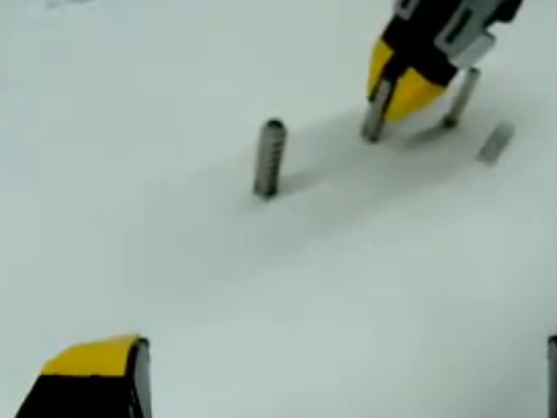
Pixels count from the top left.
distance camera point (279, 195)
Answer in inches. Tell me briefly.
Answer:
The camera is separated from point (279, 195) by 11.3 inches.
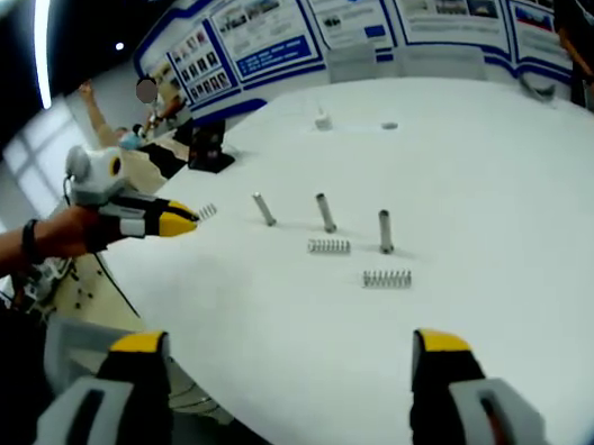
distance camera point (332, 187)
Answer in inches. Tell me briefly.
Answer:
The camera is separated from point (332, 187) by 15.3 inches.
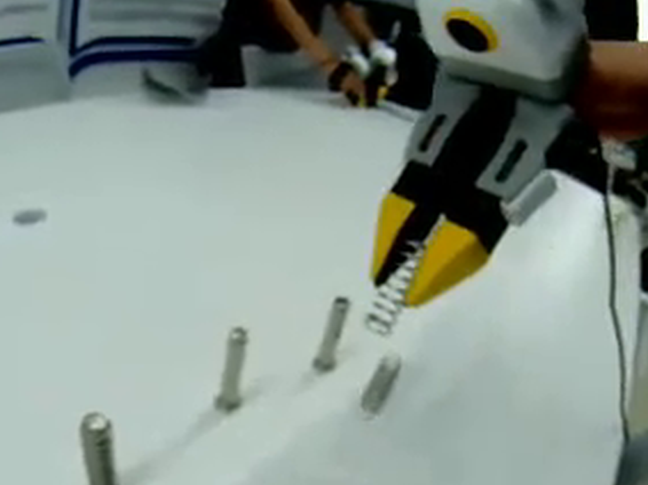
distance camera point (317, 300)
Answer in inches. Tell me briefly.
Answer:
The camera is separated from point (317, 300) by 17.0 inches.
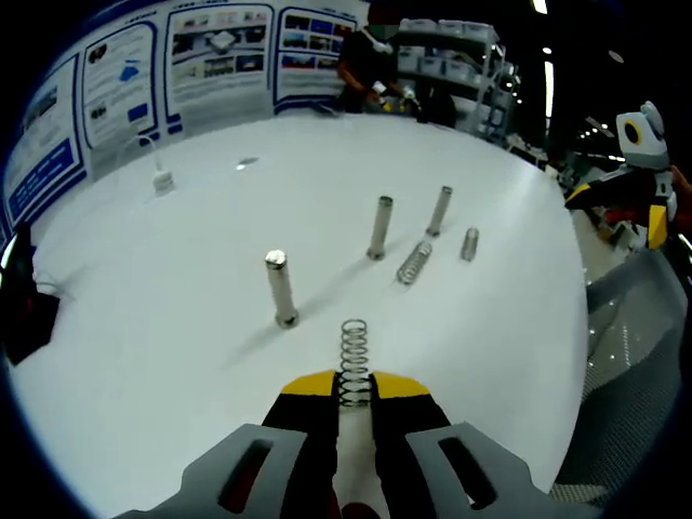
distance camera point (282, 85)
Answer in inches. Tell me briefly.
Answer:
The camera is separated from point (282, 85) by 63.9 inches.
